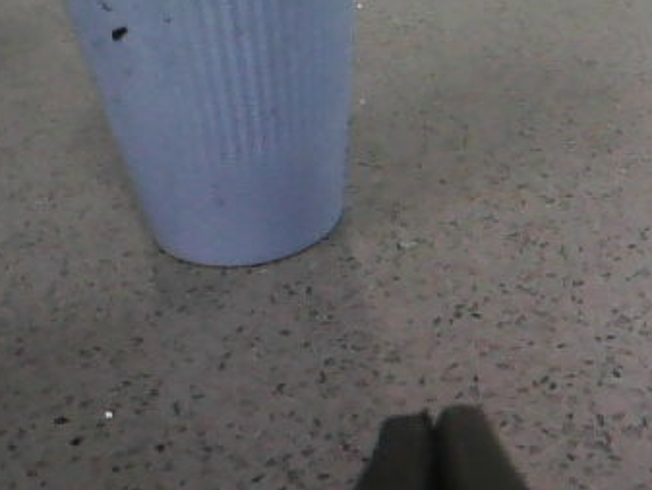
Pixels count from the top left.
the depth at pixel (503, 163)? About 30.9 centimeters
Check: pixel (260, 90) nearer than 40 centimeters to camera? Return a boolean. True
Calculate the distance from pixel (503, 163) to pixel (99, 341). About 14.0 centimeters
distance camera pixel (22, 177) About 33.0 centimeters
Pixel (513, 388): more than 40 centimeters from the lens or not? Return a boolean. False
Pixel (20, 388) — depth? About 23.3 centimeters
